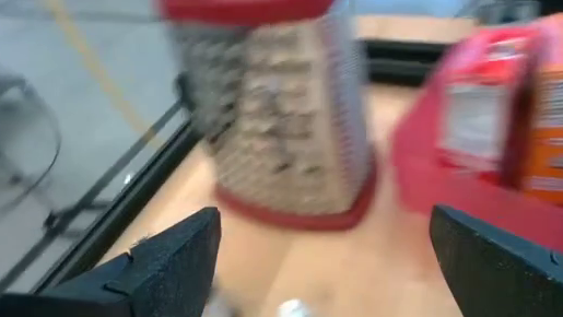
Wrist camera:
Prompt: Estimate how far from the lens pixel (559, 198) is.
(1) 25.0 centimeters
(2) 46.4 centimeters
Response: 1

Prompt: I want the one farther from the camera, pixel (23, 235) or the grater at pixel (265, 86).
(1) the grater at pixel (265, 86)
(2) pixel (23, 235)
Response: 2

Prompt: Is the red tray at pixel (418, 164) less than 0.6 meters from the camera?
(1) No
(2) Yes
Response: 2

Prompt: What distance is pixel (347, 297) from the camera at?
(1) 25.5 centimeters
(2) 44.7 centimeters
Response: 1

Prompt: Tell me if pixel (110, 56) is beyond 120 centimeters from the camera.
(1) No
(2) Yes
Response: 2

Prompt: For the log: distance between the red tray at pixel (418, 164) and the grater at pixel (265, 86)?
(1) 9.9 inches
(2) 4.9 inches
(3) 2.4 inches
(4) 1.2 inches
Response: 2

